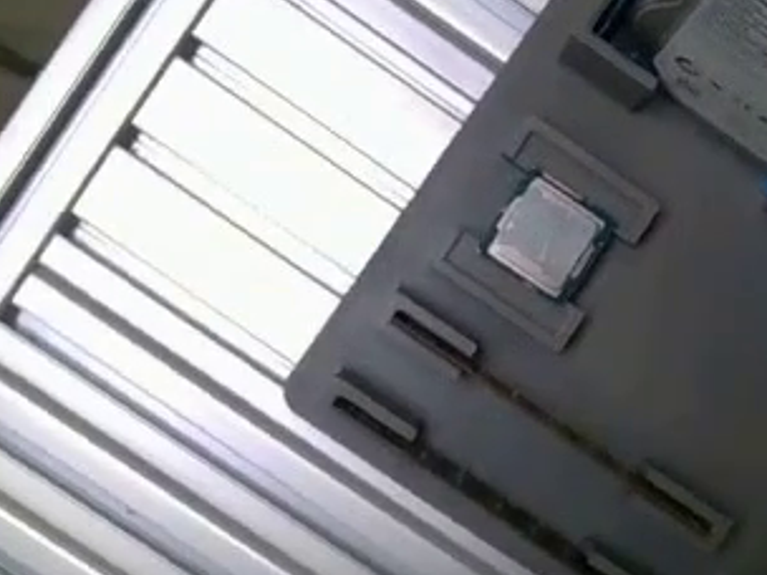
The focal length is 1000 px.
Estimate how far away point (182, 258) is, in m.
0.364
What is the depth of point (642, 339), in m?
0.364
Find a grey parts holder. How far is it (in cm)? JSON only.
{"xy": [611, 427], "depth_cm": 36.5}
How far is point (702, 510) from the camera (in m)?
0.349
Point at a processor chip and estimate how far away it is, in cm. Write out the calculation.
Pixel: (551, 238)
Edge pixels: (505, 209), (589, 265)
Size in pixels = √((589 - 505)² + (265 - 209)²) = 101 px
Physical size ≈ 3.5 cm
Distance = focal length · physical size / size in pixels = 1000 · 3.5 / 101 = 34.7 cm
